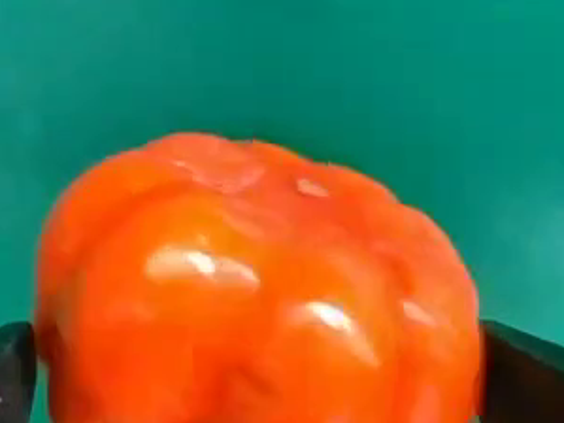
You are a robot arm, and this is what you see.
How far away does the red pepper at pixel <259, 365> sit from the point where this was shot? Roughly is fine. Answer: 3 in
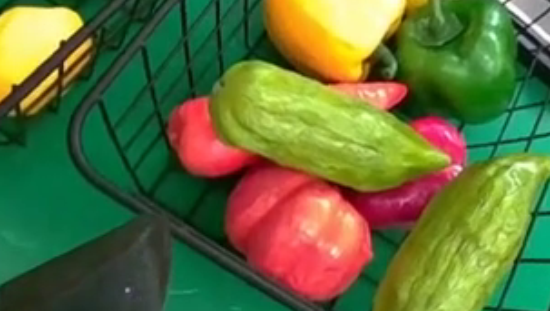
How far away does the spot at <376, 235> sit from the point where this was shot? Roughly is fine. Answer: 15 in
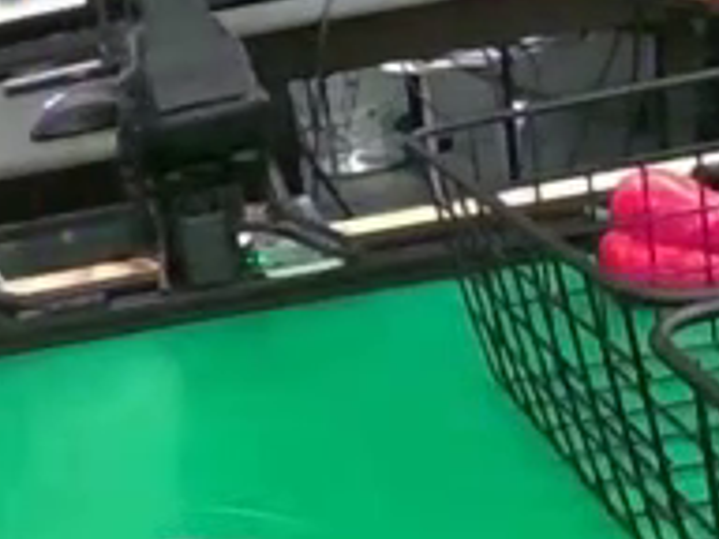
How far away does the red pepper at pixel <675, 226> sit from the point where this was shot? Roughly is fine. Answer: 26 in
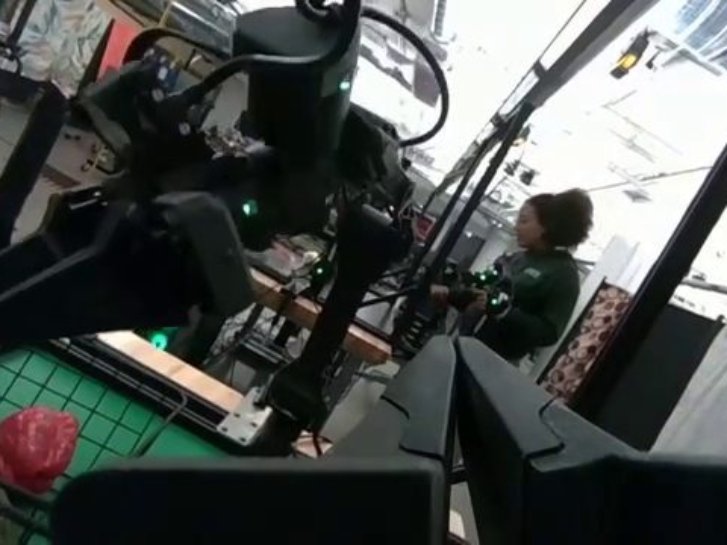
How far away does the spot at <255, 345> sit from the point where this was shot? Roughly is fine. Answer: 109 in
